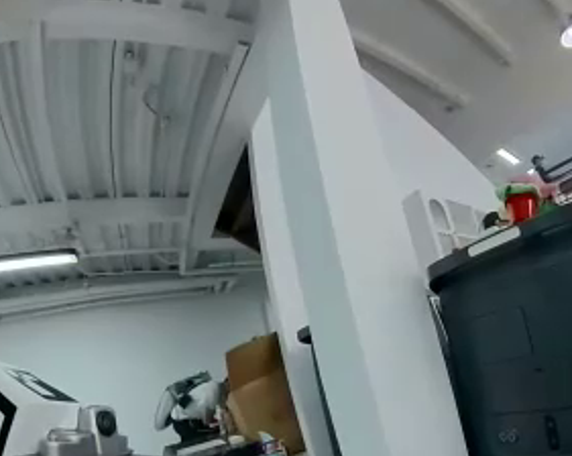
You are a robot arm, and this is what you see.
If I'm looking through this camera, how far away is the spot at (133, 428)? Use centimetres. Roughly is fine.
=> Approximately 310 centimetres
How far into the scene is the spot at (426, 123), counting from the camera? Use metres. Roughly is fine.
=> Approximately 3.26 metres
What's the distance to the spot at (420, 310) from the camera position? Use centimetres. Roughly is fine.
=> Approximately 68 centimetres
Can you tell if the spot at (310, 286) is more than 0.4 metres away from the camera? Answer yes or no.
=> Yes
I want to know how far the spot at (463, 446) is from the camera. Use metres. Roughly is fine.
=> Approximately 0.52 metres
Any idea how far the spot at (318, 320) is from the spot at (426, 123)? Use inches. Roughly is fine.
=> Approximately 127 inches
